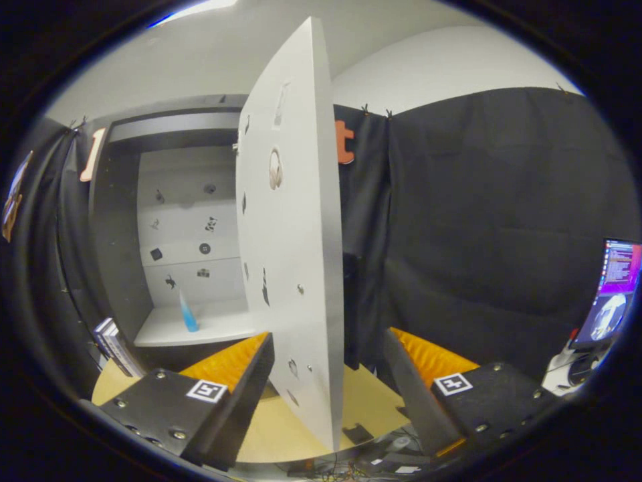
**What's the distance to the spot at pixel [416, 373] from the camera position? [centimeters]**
It's roughly 8.1 cm from the lens.

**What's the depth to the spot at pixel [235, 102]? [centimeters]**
Roughly 71.3 cm.

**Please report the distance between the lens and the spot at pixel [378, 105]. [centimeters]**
Approximately 120.4 cm.

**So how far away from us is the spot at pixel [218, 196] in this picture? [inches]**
I'd estimate 27.1 in.

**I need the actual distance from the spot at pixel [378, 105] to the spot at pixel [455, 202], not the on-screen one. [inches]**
About 38.8 in apart.

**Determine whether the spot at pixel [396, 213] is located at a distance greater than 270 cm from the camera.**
Nope.

